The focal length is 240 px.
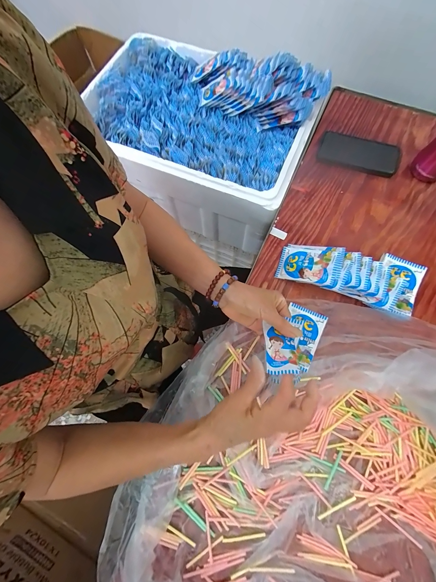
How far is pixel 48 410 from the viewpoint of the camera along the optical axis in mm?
215

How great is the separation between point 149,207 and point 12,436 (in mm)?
325

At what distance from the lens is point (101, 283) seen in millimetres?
235

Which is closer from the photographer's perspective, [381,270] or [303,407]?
[303,407]

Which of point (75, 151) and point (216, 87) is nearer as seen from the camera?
point (75, 151)

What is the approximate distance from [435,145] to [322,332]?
1.385 ft

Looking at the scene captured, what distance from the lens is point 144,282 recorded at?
0.287 meters

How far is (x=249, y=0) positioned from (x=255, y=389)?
0.978 m

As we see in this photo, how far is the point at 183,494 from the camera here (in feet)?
1.162

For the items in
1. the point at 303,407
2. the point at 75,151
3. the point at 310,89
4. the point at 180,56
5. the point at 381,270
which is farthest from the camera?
the point at 180,56

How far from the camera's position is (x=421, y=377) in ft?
0.965

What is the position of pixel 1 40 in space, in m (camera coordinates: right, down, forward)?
(-0.145, -0.167, 0.157)

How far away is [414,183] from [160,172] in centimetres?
55.2

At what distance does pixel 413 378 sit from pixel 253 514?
29.5 centimetres

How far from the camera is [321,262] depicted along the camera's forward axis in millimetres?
420

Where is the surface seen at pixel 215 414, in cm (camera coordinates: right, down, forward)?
(-0.3, 15.2, 29.0)

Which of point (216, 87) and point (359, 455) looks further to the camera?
point (216, 87)

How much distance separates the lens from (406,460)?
1.168ft

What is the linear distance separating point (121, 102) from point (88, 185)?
1.880ft

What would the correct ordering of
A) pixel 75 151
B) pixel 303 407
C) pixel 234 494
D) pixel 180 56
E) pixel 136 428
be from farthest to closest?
pixel 180 56
pixel 234 494
pixel 136 428
pixel 303 407
pixel 75 151

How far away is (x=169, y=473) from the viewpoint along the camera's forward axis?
35.4 centimetres

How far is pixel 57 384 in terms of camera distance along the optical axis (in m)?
0.202

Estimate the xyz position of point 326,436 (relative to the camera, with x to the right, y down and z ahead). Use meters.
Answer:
(0.170, 0.228, 0.369)
